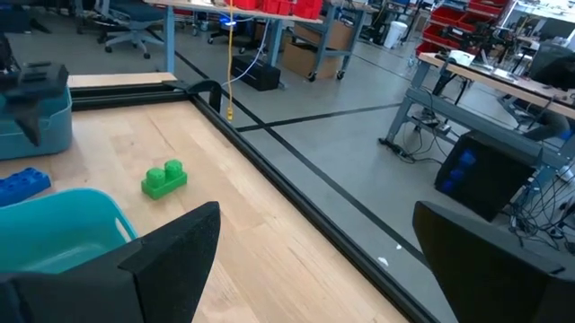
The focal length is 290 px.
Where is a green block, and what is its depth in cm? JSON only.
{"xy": [164, 179], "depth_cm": 43.9}
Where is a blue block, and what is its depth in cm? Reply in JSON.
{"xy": [27, 182], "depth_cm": 38.2}
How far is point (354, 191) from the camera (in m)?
2.003
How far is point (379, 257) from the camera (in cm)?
155.8
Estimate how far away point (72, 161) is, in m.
0.461
